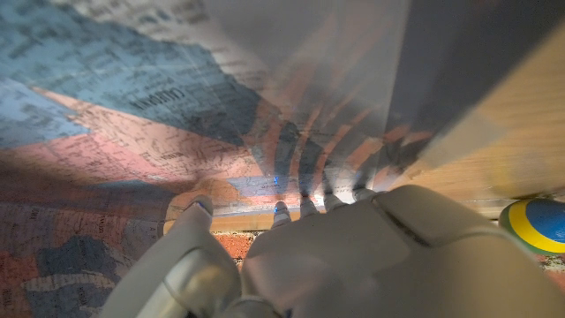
The distance between the camera and point (244, 64) comes out to 4.0 centimetres.
From the lens, point (241, 63) is about 4.0 centimetres away.
Point (75, 16) appears at a camera distance of 3.1 centimetres.
As far as I can tell, point (241, 60) is 3.9 centimetres from the camera.
The depth of point (252, 15) is 3.2 centimetres.
